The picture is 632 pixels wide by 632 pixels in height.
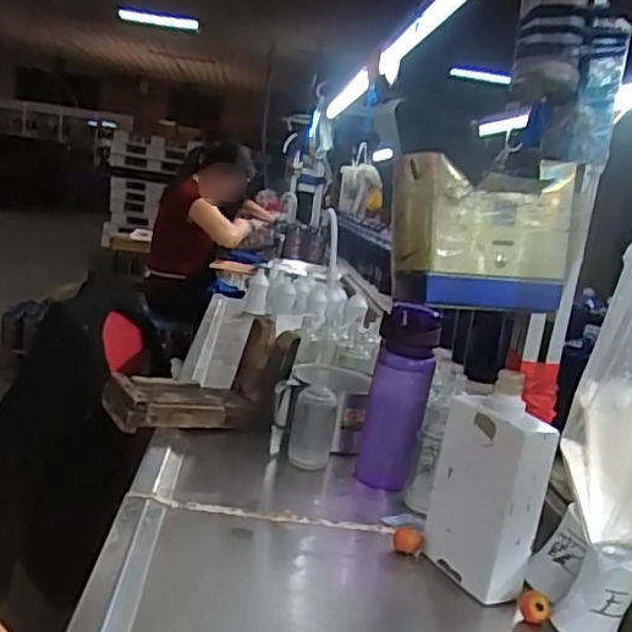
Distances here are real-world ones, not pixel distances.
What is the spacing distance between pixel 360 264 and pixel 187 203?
2.508ft

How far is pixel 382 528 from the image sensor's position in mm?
768

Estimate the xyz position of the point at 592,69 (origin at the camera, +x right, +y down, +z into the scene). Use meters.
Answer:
(0.261, -0.233, 0.670)

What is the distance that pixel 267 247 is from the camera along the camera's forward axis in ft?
9.375

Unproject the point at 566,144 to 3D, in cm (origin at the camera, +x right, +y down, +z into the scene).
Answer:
(24.4, -16.6, 68.8)

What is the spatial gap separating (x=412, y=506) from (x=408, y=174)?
0.395m

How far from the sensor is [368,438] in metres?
0.939

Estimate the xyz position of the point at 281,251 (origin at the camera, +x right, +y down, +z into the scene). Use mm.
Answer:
(-138, -260, 2862)

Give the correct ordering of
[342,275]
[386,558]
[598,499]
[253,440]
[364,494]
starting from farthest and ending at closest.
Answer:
[342,275]
[253,440]
[364,494]
[386,558]
[598,499]

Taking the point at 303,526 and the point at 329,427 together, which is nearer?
the point at 303,526

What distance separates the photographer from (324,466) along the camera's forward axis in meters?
0.896

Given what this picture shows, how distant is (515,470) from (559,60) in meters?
0.375

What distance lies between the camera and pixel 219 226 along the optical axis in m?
2.660

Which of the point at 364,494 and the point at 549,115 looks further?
the point at 364,494

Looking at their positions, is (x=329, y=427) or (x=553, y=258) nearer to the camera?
(x=553, y=258)

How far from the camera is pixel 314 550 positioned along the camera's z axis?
2.390ft

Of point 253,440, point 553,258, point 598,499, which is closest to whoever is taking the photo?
point 598,499

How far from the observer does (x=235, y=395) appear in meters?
1.062

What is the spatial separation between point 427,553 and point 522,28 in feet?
1.714

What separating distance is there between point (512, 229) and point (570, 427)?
8.31 inches

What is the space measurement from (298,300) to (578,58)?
1.190m

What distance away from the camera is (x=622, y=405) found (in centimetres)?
47.1

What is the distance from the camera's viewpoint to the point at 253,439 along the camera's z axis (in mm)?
963
